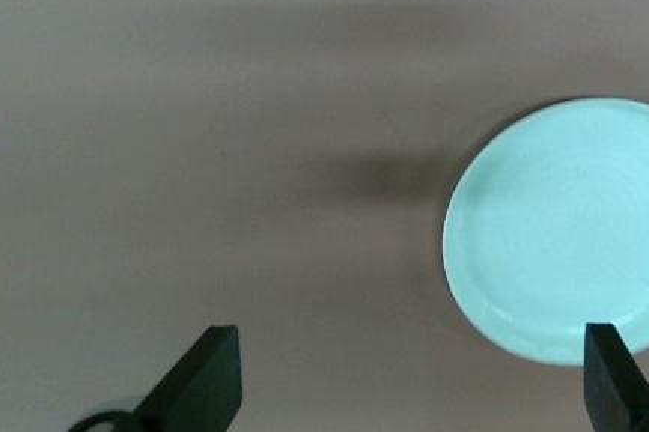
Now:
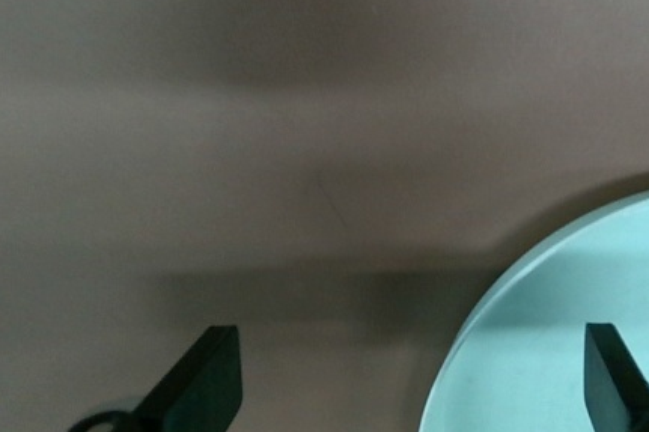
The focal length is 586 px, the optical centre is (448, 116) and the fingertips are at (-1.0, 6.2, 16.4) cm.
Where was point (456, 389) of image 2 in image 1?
[459, 228]
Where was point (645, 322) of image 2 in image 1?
[562, 184]
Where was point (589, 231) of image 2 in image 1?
[520, 131]
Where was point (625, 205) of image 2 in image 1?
[537, 116]
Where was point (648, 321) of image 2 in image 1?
[564, 183]
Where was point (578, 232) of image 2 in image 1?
[514, 132]
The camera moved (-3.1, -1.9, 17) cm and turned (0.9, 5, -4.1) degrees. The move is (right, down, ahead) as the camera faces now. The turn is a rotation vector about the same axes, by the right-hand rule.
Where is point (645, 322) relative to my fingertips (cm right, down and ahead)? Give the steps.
Match in image 1: (562, 184)
Lens distortion: small
Corrected for the turn = (562, 184) rotated by (-0.9, -5, 4.1) degrees = (505, 199)
Shift in x = 505 − 645 = -140 px
Pixels from centre = 505 − 448 = 57 px
Depth = (focal length × move right − pixels from centre × move ahead) ÷ shift = (586 × (-3.1) − 57 × 17) ÷ (-140) = (-1816.6 − 969) ÷ (-140) = -2785.6 ÷ (-140) = 19.9 cm
Right of the camera = (x − centre x) × depth ÷ focal length = (645 − 448) × 19.9 ÷ 586 = 6.7 cm
Down from the camera = (y − centre y) × depth ÷ focal length = (322 − 116) × 19.9 ÷ 586 = 7.0 cm
Offset = (right, down, depth) − fingertips = (6.7, 7.0, 19.9) − (-1.0, 6.2, 16.4) = (7.7, 0.8, 3.5) cm
Would closing now pinch that exact spot? no
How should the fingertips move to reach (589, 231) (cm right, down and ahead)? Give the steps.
Match in image 1: (520, 131)
Lens distortion: small
Corrected for the turn = (520, 131) rotated by (-0.9, -5, 4.1) degrees = (467, 143)
Shift in x = 467 − 589 = -122 px
Pixels from centre = 467 − 448 = 19 px
Depth = (focal length × move right − pixels from centre × move ahead) ÷ shift = (586 × (-3.1) − 19 × 17) ÷ (-122) = (-1816.6 − 323) ÷ (-122) = -2139.6 ÷ (-122) = 17.5 cm
Right of the camera = (x − centre x) × depth ÷ focal length = (589 − 448) × 17.5 ÷ 586 = 4.2 cm
Down from the camera = (y − centre y) × depth ÷ focal length = (231 − 116) × 17.5 ÷ 586 = 3.4 cm
Offset = (right, down, depth) − fingertips = (4.2, 3.4, 17.5) − (-1.0, 6.2, 16.4) = (5.2, -2.8, 1.1) cm
Would closing now pinch that exact spot? no
